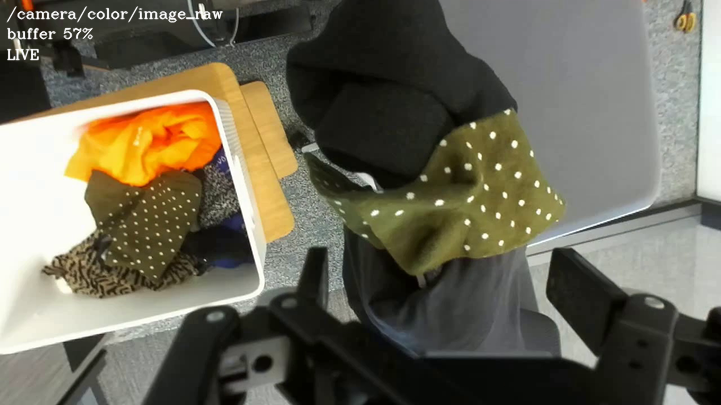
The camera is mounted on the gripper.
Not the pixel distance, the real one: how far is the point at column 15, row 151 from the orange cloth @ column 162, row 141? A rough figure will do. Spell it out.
two hundred forty-four millimetres

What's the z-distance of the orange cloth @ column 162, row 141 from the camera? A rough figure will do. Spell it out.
six hundred five millimetres

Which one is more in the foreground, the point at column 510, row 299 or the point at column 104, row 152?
the point at column 510, row 299

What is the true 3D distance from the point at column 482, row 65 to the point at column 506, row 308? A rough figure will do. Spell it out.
one hundred seventy-two millimetres

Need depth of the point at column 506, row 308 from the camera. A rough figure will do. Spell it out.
three hundred one millimetres

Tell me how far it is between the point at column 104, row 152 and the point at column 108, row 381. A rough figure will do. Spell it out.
one thousand two hundred ten millimetres

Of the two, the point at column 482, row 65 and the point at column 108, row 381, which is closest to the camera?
the point at column 482, row 65

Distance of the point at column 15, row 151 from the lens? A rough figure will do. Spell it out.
six hundred thirty-six millimetres

